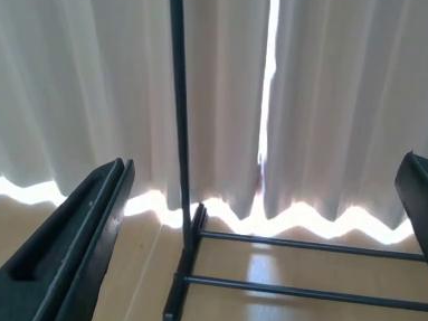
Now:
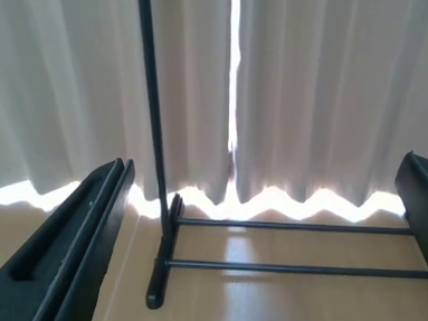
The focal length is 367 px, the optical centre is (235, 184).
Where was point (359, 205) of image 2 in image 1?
[393, 227]
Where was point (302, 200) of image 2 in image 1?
[332, 219]
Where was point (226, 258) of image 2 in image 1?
[248, 278]
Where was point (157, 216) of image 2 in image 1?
[179, 226]
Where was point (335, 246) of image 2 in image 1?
[366, 271]
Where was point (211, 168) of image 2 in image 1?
[238, 179]
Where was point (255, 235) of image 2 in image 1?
[280, 253]
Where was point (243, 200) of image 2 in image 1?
[269, 215]
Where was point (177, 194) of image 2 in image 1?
[201, 204]
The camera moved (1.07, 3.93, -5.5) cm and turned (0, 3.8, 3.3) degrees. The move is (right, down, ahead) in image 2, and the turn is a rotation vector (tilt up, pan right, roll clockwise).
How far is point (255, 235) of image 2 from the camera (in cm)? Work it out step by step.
In image 1: (280, 253)
Lens distortion: small
Corrected for the turn = (280, 253) rotated by (0, -3.8, -3.3) degrees = (259, 251)
Shift in y = 251 - 235 = 16 px
Pixels from centre = 251 - 184 = 67 px
Depth = (focal length × move down - pixels from centre × move ahead) / shift = (367 × 3.93 - 67 × (-5.5)) / 16 = (1442.31 - (-368.5)) / 16 = 1810.81 / 16 = 113.2 cm
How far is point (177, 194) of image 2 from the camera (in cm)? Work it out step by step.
In image 1: (201, 204)
Lens distortion: small
Corrected for the turn = (201, 204) rotated by (0, -3.8, -3.3) degrees = (177, 207)
Shift in y = 207 - 194 = 13 px
Pixels from centre = 207 - 184 = 23 px
Depth = (focal length × move down - pixels from centre × move ahead) / shift = (367 × 3.93 - 23 × (-5.5)) / 13 = (1442.31 - (-126.5)) / 13 = 1568.81 / 13 = 120.7 cm
